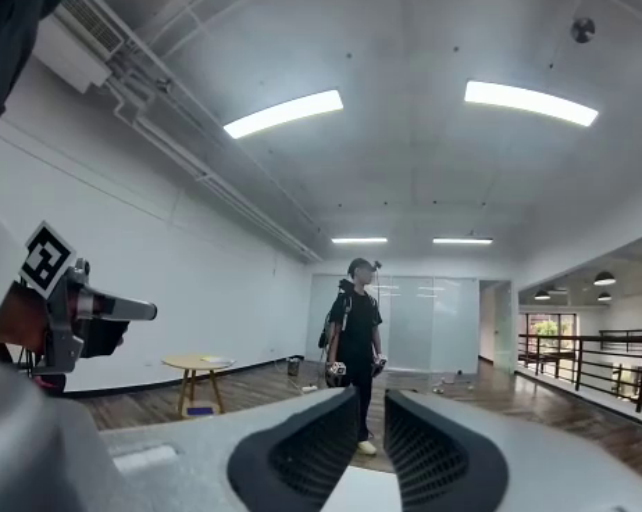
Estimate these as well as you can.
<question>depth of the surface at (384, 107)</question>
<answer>Looks like 2292 mm.</answer>
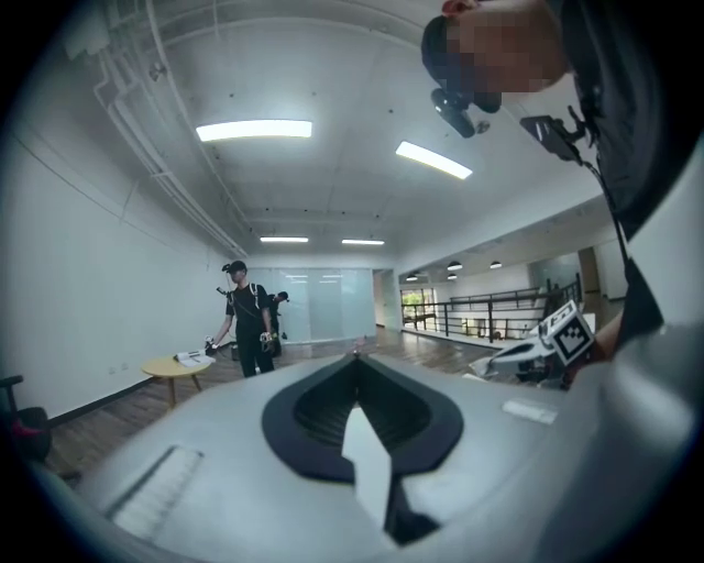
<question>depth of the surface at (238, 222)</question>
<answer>Looks like 3491 mm.</answer>
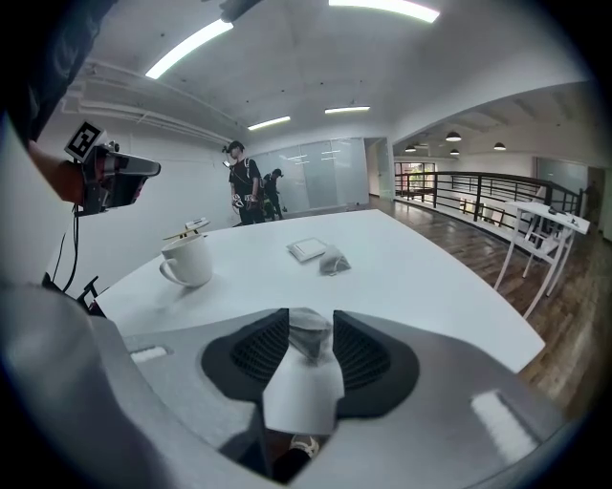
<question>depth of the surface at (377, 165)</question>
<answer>Looks like 4807 mm.</answer>
